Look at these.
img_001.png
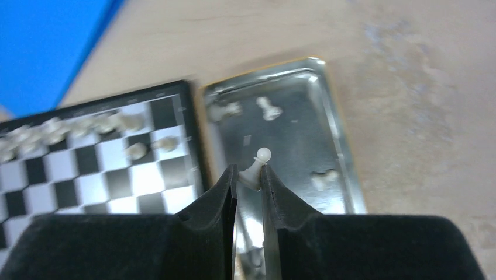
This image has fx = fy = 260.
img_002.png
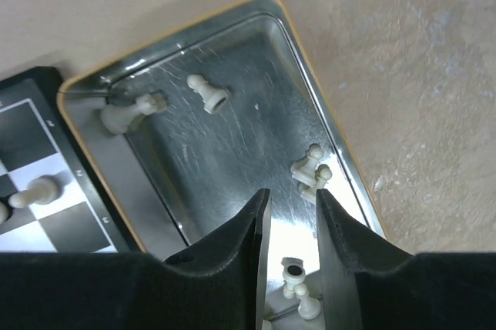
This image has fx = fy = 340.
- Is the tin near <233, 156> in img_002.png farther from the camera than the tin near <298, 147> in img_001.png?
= no
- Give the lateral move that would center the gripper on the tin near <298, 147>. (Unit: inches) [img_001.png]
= 2 right
